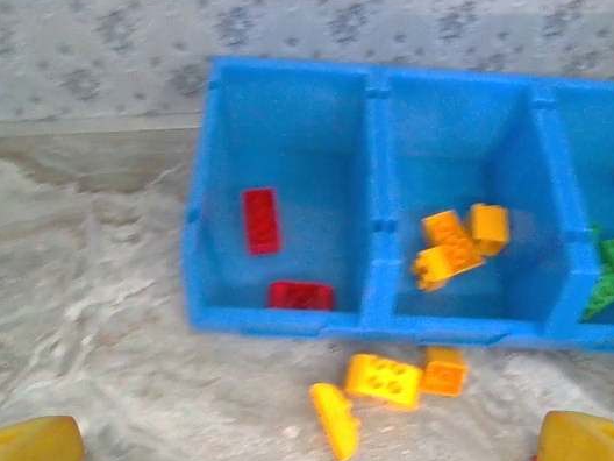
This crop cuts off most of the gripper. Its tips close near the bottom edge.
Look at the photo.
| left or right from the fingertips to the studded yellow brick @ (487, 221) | Right. |
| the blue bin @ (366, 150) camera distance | 39.0 centimetres. |
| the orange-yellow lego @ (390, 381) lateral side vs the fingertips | Right. |
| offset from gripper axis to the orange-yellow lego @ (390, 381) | 6.9 centimetres right, 17.3 centimetres down. |
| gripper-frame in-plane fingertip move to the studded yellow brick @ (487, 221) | 17.8 centimetres right, 7.9 centimetres down. |
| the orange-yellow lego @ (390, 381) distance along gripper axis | 23.0 centimetres. |
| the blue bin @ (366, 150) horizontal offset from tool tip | 5.1 centimetres right. |
